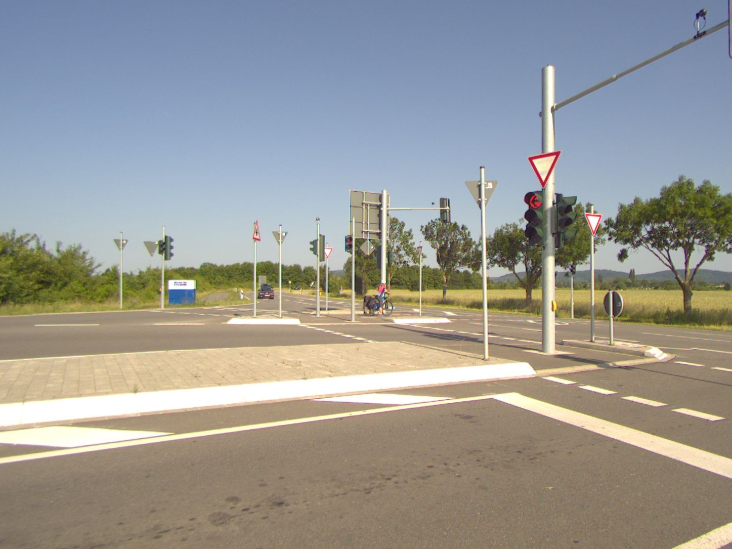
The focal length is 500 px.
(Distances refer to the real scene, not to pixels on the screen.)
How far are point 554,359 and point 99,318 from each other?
12916 millimetres

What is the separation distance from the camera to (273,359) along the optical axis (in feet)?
26.0

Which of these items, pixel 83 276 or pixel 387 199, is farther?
pixel 83 276

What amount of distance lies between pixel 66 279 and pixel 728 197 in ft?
146

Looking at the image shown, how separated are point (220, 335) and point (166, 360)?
15.8 feet

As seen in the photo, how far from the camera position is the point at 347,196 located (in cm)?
2474

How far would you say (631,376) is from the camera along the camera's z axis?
25.7 feet

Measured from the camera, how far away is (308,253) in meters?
24.7

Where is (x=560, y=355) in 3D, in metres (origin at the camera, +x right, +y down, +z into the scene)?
(3.86, 1.54, 9.74)

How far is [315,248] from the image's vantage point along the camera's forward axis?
73.0 feet

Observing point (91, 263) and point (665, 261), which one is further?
point (91, 263)

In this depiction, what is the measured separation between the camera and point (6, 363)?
691cm

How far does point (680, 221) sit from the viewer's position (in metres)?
32.3

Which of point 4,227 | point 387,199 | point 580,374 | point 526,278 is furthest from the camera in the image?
point 526,278

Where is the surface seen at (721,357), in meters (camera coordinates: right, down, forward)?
(7.23, 1.64, 9.94)

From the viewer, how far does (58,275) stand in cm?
3580

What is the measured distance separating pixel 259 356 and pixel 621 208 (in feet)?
107

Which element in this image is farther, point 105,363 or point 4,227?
point 4,227

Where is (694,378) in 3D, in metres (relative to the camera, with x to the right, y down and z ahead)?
(5.15, 1.57, 7.65)

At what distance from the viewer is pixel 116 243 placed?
21201 millimetres

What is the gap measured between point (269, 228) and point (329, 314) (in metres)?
4.53

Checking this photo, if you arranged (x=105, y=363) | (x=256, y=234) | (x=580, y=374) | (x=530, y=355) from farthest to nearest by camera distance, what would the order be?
(x=256, y=234)
(x=530, y=355)
(x=580, y=374)
(x=105, y=363)

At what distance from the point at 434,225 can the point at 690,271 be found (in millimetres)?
29027
